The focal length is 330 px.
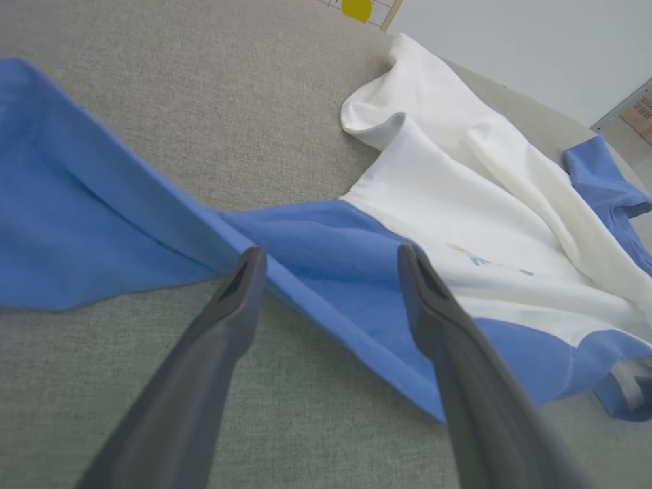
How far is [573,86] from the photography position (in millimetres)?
1237

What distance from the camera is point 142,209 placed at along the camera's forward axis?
14.0 cm

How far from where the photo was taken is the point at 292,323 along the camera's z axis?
157 mm

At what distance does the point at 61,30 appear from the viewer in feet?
0.55

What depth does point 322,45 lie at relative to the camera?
0.28m

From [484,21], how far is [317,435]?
4.140 feet

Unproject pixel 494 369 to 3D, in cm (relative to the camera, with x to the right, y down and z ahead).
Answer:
(3.4, 2.5, 6.7)

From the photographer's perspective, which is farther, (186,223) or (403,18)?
(403,18)

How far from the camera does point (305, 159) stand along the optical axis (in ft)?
0.66

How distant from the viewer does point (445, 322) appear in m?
0.08

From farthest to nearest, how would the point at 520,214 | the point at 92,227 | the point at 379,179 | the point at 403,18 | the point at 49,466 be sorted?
the point at 403,18 > the point at 520,214 > the point at 379,179 > the point at 92,227 > the point at 49,466

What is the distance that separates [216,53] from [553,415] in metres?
0.32

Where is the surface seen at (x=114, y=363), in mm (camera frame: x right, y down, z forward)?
(-79, 45, 122)

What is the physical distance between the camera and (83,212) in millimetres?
134

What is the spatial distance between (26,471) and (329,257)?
5.37 inches

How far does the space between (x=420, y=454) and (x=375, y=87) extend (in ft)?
0.82

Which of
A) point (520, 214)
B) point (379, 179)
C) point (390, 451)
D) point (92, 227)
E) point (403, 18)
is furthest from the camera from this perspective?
point (403, 18)

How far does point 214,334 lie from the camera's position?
77 mm

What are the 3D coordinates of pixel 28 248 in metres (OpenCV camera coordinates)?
(-0.111, 0.001, 0.118)

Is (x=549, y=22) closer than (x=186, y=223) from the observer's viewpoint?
No

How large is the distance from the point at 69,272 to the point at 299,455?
118 millimetres

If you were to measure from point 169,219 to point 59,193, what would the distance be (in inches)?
1.82

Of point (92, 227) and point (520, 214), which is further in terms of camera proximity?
point (520, 214)
